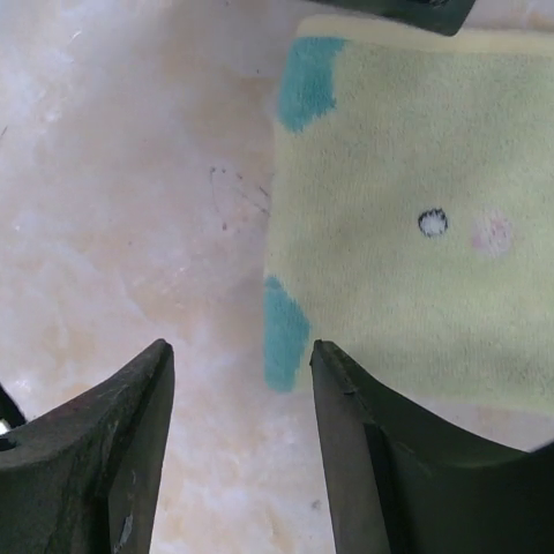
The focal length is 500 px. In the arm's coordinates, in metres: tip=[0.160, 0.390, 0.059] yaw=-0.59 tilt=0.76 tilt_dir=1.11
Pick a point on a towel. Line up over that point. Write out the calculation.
Towel: pixel (508, 224)
Where the gripper would land: (258, 324)
Offset right in the image ≈ 0.084 m
Offset up in the image ≈ 0.038 m
Image right, in the arm's axes = (cos(yaw), sin(yaw)) = (cos(-0.59), sin(-0.59)) = (0.831, -0.556)
Image up, in the arm's axes = (-sin(yaw), cos(yaw)) = (0.556, 0.831)
Move = offset right · image right + offset up · image up = 0.084 · (0.831, -0.556) + 0.038 · (0.556, 0.831) = (0.091, -0.015) m
Goal = tip + move = (0.160, 0.390) + (0.091, -0.015) = (0.251, 0.375) m
Length of the move = √(0.091² + (-0.015)²) = 0.092 m
Lined up already (within 0.02 m)? 0.092 ≥ 0.02, so no
